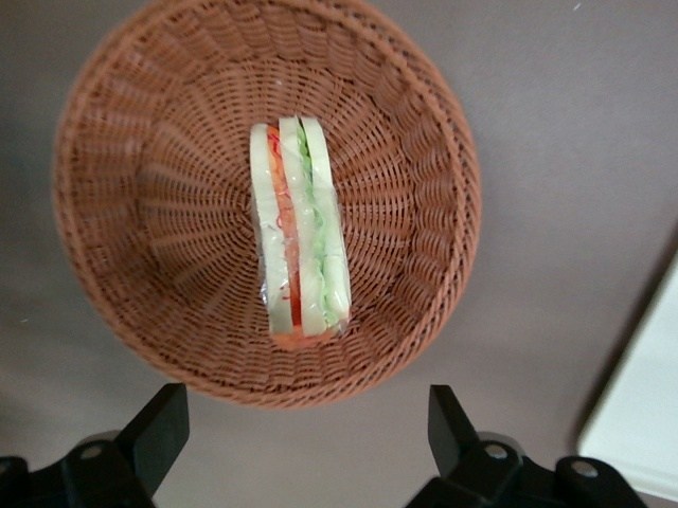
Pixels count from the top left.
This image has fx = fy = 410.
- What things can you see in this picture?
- A wicker basket, a wrapped sandwich, black gripper fingers and a white object's edge
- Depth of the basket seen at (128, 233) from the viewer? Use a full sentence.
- Relative to the camera, the basket seen at (128, 233) sits at a depth of 13 inches.
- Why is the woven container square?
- It isn't square; it's round.
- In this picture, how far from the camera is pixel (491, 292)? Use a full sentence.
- The camera is separated from pixel (491, 292) by 13 inches.
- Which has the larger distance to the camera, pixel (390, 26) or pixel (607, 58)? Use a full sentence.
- For pixel (390, 26) versus pixel (607, 58), the deeper object is pixel (607, 58).
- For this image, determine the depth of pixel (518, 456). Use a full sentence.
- From the viewpoint of this photo, pixel (518, 456) is 4 inches away.
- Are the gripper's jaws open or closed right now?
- The gripper is open, with a wide gap between its fingers.
